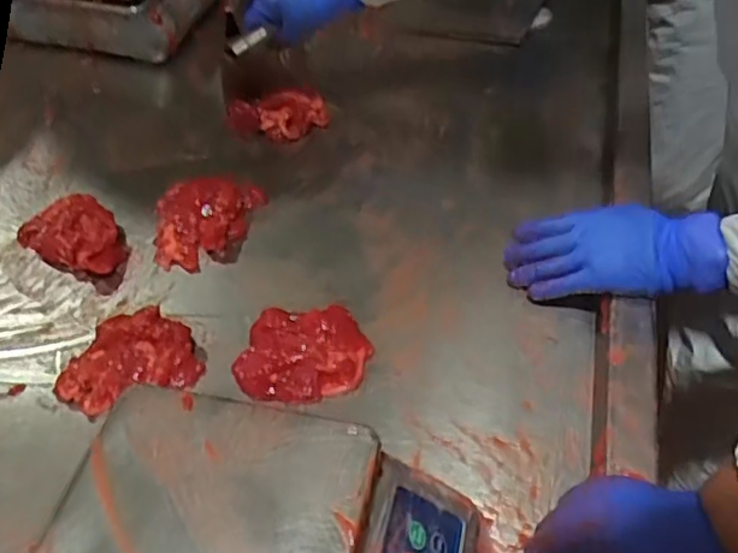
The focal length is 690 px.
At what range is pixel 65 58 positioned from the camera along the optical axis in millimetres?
1032

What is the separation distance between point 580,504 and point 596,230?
0.821 ft

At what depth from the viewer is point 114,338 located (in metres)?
0.65

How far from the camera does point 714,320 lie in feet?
2.69

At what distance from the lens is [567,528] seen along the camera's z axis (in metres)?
0.46

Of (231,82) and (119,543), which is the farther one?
(231,82)

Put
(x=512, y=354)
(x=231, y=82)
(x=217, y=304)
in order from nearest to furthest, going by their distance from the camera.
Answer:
(x=512, y=354), (x=217, y=304), (x=231, y=82)

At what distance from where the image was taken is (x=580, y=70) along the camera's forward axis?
93.6cm

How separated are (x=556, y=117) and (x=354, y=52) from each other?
0.34 metres

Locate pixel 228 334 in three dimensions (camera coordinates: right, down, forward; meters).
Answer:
(-0.138, 0.057, 0.681)

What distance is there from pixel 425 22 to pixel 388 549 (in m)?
0.71

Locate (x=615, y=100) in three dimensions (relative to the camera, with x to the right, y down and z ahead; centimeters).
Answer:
(27.0, -19.3, 76.2)

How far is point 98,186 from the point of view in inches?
34.03

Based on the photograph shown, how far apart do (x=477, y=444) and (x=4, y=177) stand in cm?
66.1

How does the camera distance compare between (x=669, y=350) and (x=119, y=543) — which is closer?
(x=119, y=543)

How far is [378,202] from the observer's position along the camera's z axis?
77.1cm

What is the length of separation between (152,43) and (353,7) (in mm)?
378

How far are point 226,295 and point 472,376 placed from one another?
270 mm

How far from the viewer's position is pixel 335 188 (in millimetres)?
809

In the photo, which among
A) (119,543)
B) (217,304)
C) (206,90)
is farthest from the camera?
(206,90)

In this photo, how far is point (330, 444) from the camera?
45.2cm

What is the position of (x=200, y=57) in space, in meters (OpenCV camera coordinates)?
(-0.254, -0.331, 1.043)

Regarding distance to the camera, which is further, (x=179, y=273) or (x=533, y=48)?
(x=533, y=48)
